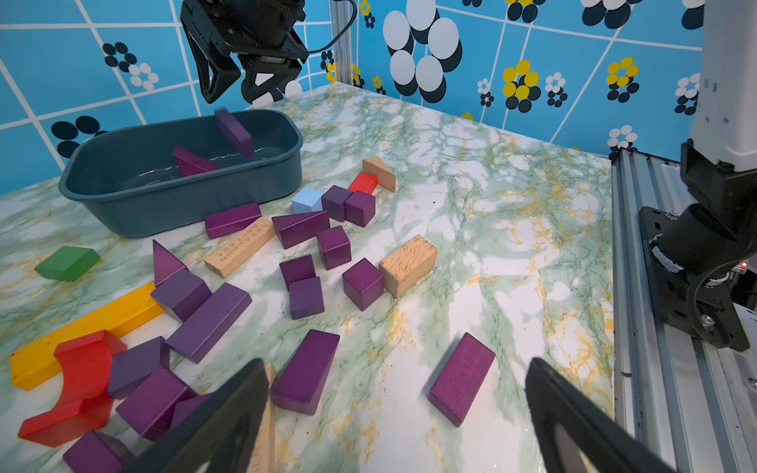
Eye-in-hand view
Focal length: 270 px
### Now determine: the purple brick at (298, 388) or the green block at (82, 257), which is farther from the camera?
the green block

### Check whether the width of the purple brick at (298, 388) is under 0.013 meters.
no

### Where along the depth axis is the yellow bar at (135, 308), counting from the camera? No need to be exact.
23 centimeters

